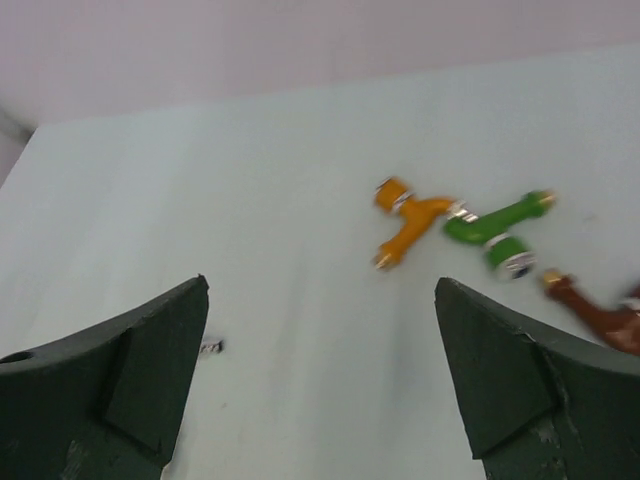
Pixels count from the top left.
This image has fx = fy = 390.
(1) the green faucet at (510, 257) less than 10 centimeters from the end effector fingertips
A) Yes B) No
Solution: B
